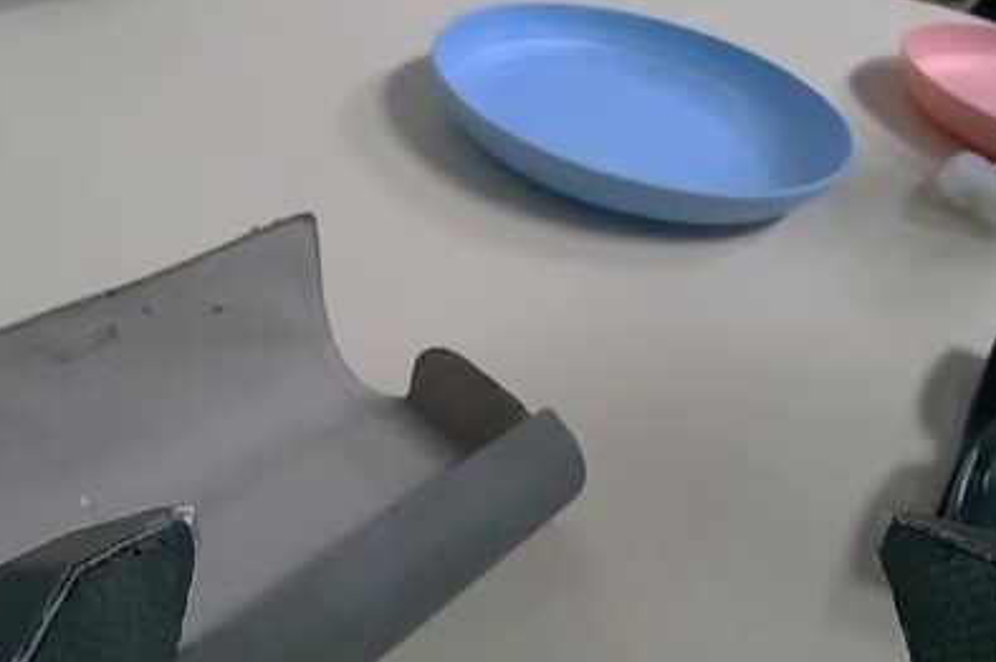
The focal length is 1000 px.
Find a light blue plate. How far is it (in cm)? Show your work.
Location: (643, 117)
Endpoints: (433, 60), (841, 171)
Size in pixels = sqrt((841 - 433)^2 + (171 - 60)^2) = 423 px
Real size: about 18.2 cm
Distance = focal length * real size / size in pixels = 1000 * 18.2 / 423 = 43.0 cm
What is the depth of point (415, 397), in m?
0.270
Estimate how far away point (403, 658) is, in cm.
22.3
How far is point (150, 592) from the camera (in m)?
0.092
